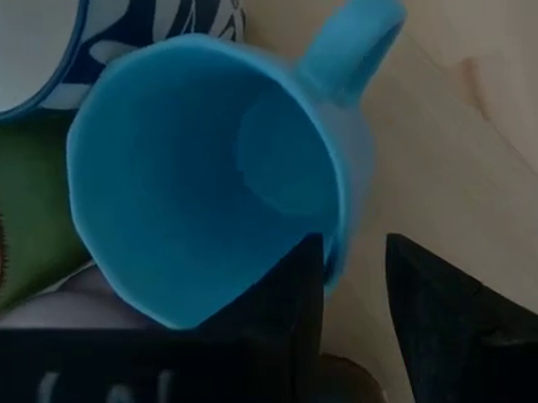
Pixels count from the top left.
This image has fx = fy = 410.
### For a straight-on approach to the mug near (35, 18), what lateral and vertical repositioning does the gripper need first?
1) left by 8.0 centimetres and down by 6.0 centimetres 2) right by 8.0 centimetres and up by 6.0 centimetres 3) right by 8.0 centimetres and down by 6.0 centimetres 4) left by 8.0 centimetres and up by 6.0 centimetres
4

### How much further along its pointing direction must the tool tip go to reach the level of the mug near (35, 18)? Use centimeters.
0.8 centimetres

